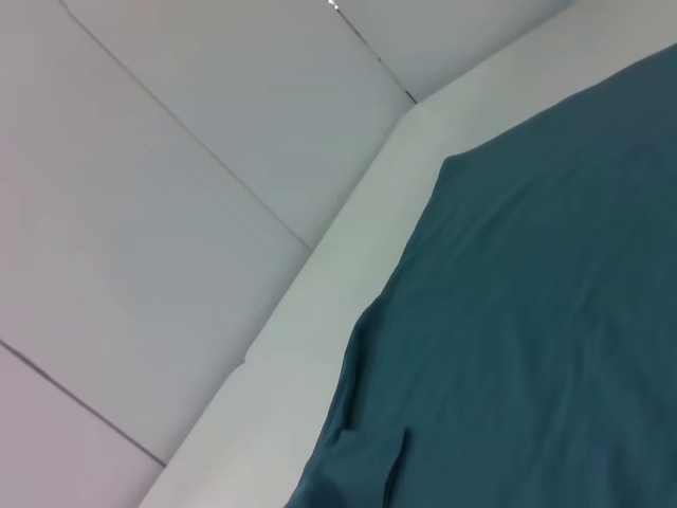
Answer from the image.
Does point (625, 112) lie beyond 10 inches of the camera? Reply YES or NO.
YES
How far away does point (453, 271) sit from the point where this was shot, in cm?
59.9 centimetres, roughly.
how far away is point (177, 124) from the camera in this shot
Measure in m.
Roughly 0.923 metres.
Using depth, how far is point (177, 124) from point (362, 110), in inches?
approx 13.9 inches
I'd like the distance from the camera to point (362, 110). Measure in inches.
I'd estimate 44.8 inches.
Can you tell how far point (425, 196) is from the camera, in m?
0.807 metres, roughly.
